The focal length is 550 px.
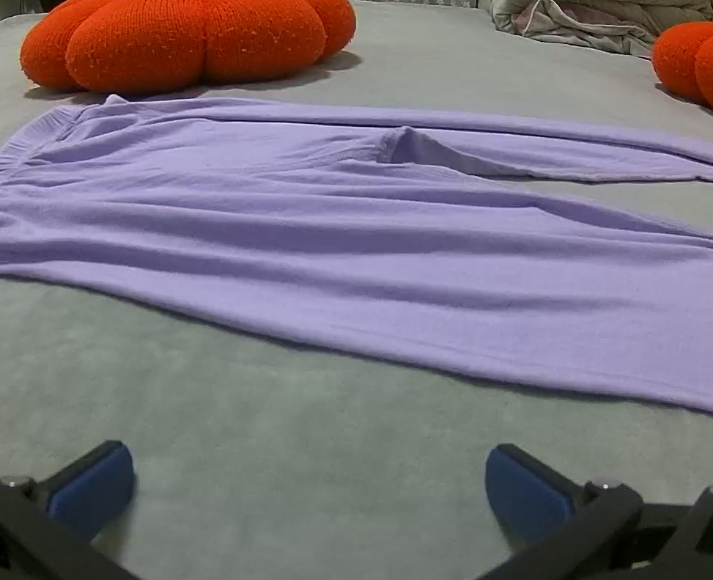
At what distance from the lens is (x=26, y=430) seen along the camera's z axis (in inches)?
5.51

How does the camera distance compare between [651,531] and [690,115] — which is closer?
[651,531]

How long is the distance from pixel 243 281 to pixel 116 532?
4.44 inches

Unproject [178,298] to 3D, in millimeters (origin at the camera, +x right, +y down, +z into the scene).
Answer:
(-66, 3, 196)

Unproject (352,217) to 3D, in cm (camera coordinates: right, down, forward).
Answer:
(-0.2, -3.3, 24.7)

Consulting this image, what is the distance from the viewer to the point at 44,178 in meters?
0.274

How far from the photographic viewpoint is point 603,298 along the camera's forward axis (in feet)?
0.669

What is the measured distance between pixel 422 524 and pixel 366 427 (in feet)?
0.117

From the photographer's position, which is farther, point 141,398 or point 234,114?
point 234,114

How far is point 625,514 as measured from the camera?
0.269ft

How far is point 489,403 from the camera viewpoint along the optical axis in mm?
166

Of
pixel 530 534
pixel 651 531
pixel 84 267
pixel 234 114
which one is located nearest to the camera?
pixel 651 531

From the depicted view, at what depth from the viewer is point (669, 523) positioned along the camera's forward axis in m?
0.083

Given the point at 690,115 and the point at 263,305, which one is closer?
the point at 263,305

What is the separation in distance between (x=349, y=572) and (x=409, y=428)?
0.165 feet

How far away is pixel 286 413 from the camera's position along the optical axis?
0.159 m

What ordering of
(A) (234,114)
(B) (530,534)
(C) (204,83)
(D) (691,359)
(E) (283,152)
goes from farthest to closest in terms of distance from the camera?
(C) (204,83)
(A) (234,114)
(E) (283,152)
(D) (691,359)
(B) (530,534)

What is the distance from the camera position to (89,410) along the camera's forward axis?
0.151 m

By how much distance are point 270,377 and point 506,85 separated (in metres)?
0.478

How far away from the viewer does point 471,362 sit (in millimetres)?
179

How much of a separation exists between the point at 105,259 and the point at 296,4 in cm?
36.8

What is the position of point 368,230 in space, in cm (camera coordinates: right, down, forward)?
(0.5, -2.5, 22.6)

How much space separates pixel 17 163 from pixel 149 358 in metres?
0.207
